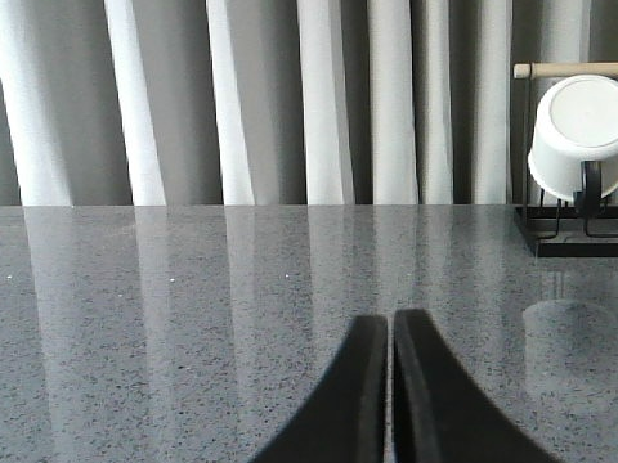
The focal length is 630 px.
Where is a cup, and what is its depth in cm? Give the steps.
Pixel: (586, 129)
Edges: (563, 199), (601, 76)
Size in pixels = √((601 − 563)² + (199 − 76)²) = 129 px
Actual size ≈ 11.7 cm
Depth = focal length × actual size / size in pixels = 630 × 11.7 / 129 = 57.1 cm
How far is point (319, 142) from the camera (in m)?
0.785
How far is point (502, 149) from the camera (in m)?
0.775
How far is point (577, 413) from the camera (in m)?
0.357
